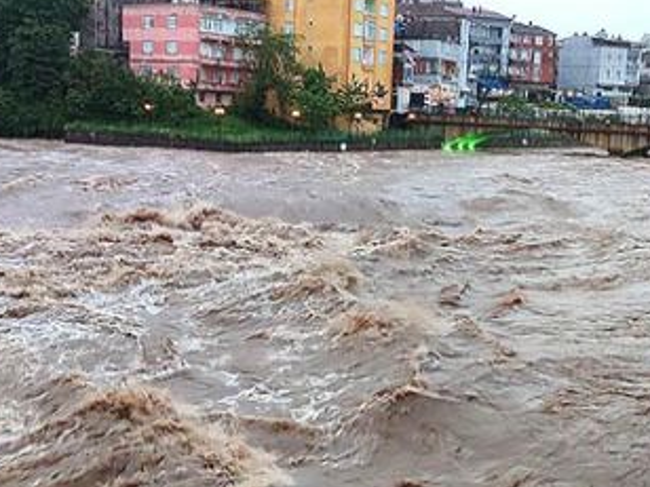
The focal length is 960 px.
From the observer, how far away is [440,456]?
41.1 feet

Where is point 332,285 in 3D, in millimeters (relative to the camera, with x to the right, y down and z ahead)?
(176, 946, 21483)

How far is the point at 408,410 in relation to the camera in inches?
542

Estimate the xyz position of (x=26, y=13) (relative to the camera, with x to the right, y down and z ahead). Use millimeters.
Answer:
(-20135, -15552, 66014)

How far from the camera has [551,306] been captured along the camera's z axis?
793 inches

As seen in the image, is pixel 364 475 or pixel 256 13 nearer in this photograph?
pixel 364 475

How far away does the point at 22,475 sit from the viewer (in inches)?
470

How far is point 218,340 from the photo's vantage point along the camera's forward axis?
18178 mm

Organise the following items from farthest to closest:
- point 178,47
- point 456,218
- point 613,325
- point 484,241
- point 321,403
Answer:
point 178,47
point 456,218
point 484,241
point 613,325
point 321,403

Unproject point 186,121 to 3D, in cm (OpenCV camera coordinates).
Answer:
(-929, -827, 6536)

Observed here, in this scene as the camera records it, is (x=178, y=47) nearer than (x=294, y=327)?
No

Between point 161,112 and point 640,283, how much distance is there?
47.3m

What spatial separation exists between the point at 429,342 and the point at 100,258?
37.6ft

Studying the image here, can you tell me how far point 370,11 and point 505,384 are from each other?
207ft

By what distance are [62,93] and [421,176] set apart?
89.3ft

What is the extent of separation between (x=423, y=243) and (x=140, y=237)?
27.5 ft

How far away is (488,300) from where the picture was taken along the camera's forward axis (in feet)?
69.4

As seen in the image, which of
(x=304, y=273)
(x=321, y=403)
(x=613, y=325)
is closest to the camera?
(x=321, y=403)

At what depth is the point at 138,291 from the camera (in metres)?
22.1

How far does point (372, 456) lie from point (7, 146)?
154 ft

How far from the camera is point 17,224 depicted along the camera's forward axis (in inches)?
1228

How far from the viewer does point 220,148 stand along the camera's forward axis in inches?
2267

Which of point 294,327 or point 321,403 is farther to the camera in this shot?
point 294,327
